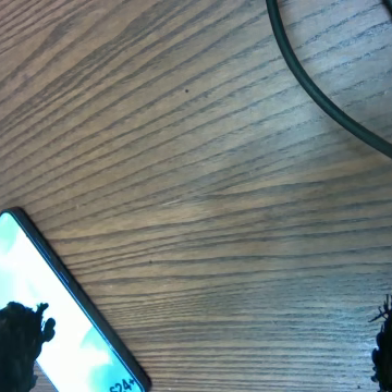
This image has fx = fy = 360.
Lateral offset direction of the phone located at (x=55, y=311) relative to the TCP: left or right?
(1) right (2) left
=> (2)
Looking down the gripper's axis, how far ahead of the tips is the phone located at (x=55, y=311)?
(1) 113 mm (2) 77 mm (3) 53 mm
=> (1)
